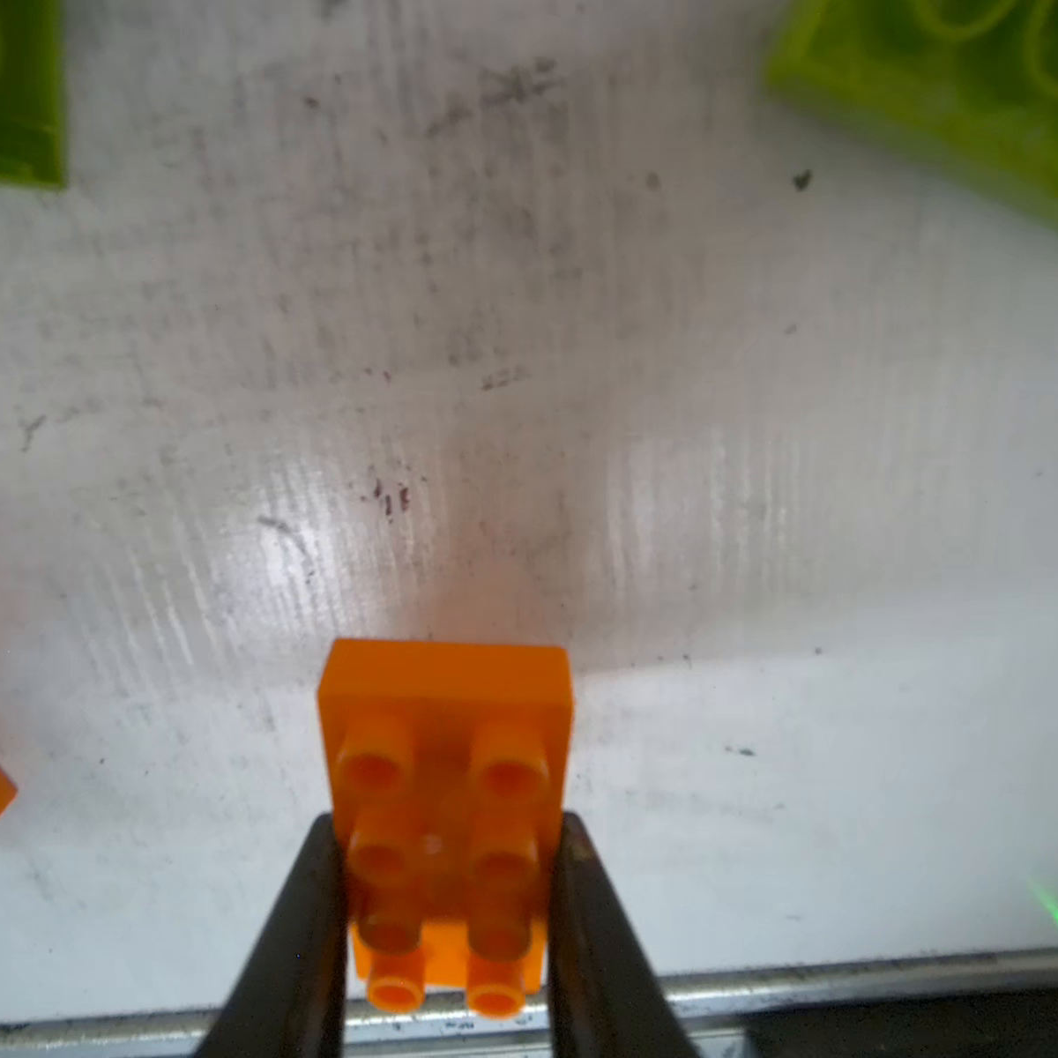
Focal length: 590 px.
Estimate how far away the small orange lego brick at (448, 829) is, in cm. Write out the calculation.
Physical size ≈ 3.2 cm
Edges: (334, 825), (559, 834)
Apparent size = sqrt((559 - 334)^2 + (834 - 825)^2) = 225 px
Distance from the camera = focal length * physical size / apparent size = 590 * 3.2 / 225 = 8.4 cm
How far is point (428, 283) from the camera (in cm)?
9.8
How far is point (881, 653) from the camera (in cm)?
12.4
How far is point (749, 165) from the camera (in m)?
0.092
